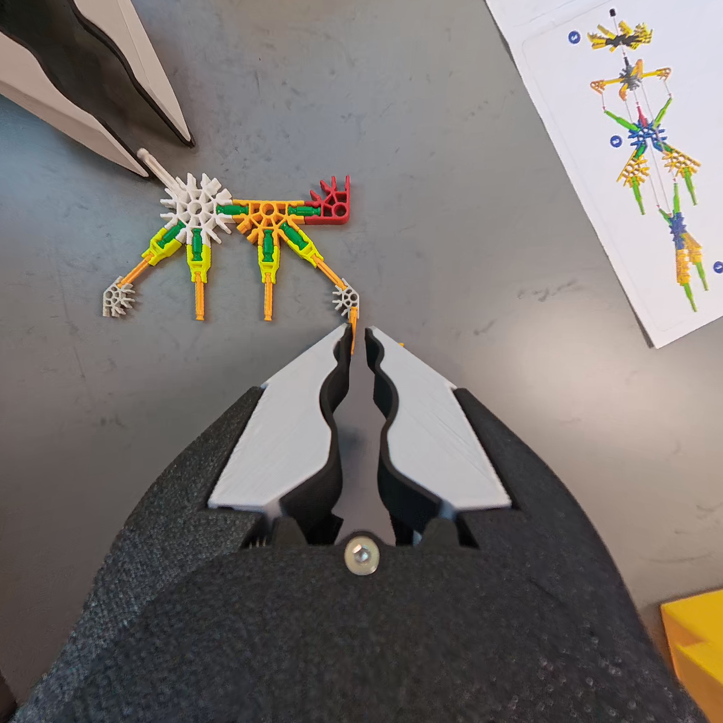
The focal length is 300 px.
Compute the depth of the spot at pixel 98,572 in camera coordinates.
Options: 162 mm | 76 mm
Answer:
162 mm
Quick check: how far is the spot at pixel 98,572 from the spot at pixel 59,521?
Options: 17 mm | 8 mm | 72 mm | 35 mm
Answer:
35 mm
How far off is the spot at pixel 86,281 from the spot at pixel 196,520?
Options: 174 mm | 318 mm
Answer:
174 mm
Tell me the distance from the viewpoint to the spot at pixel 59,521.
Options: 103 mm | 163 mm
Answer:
163 mm
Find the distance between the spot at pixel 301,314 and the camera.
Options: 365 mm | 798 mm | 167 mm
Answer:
167 mm
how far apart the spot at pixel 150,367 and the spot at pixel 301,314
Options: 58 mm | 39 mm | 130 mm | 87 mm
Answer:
87 mm
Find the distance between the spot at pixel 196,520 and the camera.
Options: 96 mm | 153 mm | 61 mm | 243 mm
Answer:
61 mm
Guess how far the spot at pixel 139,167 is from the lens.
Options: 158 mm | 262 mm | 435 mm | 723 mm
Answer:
158 mm
